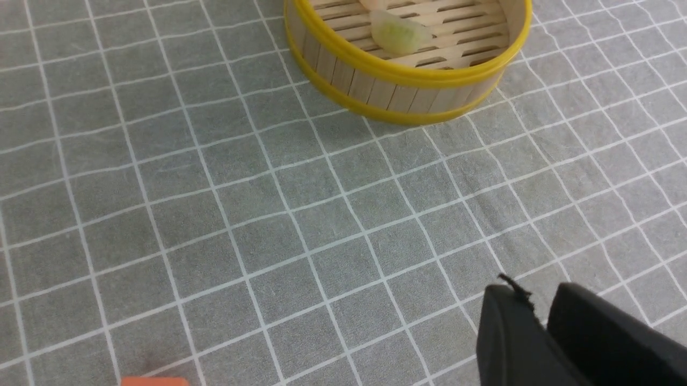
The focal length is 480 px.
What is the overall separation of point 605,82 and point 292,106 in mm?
346

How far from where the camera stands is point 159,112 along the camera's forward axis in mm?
400

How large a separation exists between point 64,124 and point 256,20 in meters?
0.195

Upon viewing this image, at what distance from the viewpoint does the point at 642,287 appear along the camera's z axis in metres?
0.418

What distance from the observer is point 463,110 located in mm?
443

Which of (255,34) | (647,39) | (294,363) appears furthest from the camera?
(647,39)

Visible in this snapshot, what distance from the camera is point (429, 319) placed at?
0.368 meters

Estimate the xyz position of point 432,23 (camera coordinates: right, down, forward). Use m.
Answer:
(0.077, -0.157, 0.435)

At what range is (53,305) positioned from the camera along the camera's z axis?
1.053ft

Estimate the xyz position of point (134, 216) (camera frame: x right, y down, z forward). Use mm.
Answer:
(-155, 13, 357)

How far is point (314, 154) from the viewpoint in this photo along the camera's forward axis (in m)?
0.410

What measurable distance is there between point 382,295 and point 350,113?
166 millimetres

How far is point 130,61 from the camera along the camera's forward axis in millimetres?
417

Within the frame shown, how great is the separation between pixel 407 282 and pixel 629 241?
21.7 cm

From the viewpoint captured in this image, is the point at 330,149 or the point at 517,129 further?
the point at 517,129

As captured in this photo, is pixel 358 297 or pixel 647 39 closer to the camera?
pixel 358 297

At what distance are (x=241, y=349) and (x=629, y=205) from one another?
373 millimetres

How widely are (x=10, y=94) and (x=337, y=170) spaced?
26.5 cm

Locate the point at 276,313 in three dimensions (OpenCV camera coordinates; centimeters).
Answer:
(-5.0, 8.1, 34.5)

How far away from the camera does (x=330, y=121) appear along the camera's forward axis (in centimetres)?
42.7

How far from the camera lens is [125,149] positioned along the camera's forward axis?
1.252 ft

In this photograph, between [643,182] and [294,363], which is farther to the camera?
[643,182]

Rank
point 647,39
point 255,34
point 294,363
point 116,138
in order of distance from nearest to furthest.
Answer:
point 294,363
point 116,138
point 255,34
point 647,39
